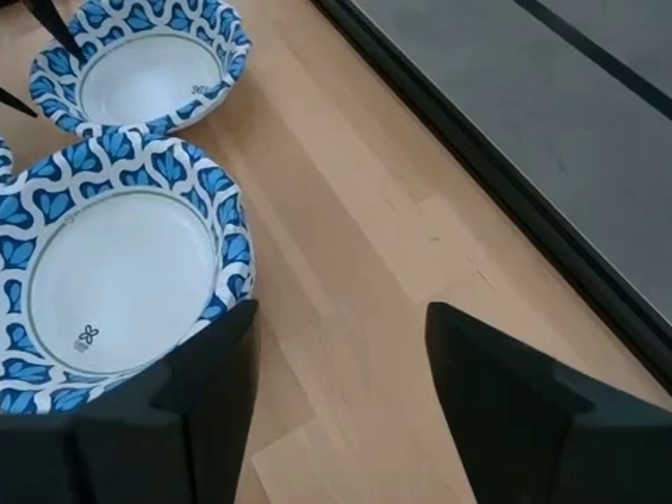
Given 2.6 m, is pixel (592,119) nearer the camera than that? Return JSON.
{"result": true}

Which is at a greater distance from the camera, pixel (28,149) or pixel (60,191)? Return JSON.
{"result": "pixel (28,149)"}

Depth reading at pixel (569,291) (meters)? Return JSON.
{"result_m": 0.317}

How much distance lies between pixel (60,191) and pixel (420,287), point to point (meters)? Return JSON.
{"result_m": 0.250}

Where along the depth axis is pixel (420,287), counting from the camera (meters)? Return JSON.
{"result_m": 0.316}

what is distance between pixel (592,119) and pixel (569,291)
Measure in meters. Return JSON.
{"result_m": 1.591}

